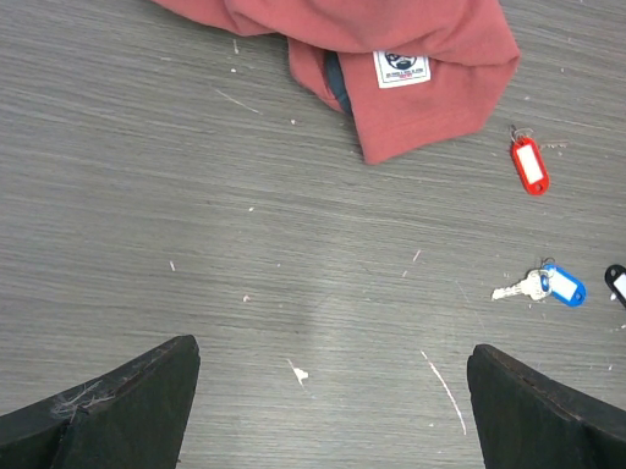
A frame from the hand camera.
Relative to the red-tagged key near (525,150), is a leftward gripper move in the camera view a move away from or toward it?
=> away from
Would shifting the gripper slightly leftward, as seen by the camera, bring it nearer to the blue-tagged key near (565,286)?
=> no
